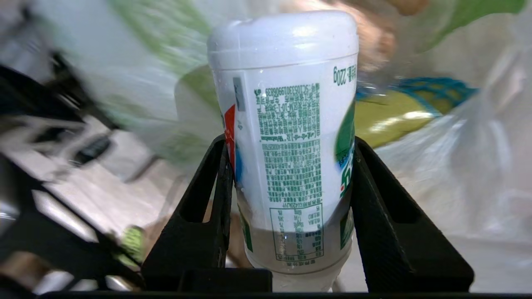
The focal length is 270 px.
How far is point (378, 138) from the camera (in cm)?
20.9
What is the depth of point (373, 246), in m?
0.078
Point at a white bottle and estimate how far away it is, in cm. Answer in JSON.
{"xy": [283, 55], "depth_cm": 6.6}
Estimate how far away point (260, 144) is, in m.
0.077
